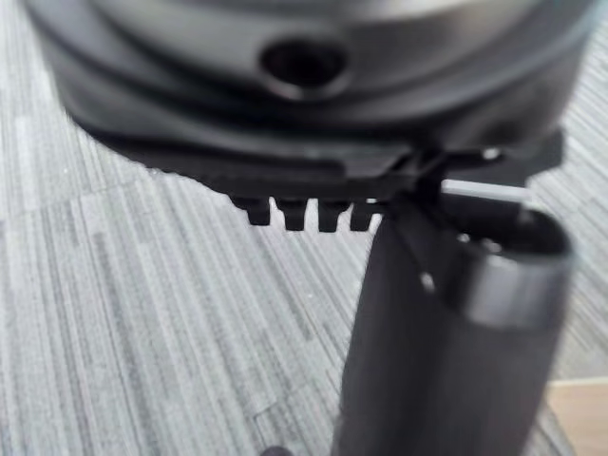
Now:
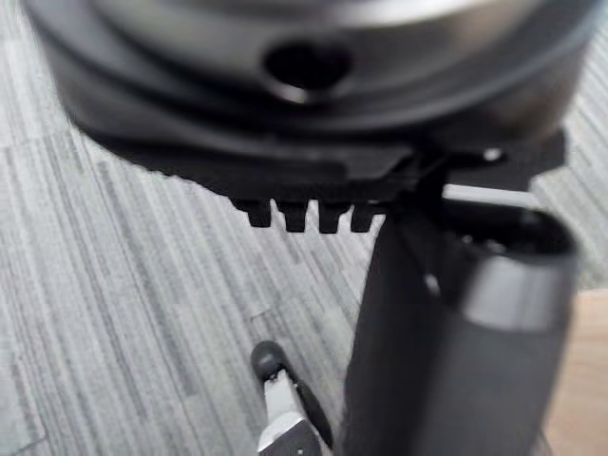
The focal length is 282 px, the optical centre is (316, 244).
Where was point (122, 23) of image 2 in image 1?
on the gripper
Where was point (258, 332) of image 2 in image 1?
[263, 434]
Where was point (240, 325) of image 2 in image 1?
[241, 426]
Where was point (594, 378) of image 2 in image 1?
out of view
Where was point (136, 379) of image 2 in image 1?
out of view
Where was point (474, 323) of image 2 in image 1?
moved
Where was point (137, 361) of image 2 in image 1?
out of view
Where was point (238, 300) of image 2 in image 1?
[240, 392]
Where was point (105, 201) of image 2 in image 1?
[97, 276]
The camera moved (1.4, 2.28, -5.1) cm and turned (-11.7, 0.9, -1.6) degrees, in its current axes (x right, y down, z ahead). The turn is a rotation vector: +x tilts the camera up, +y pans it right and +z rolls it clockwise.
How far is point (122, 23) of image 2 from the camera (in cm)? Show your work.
Match in image 1: it moves with the camera, so can't triangulate
Depth: about 3.5 cm
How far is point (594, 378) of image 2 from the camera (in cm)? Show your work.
Match in image 1: out of view, so can't triangulate
Depth: about 36.0 cm
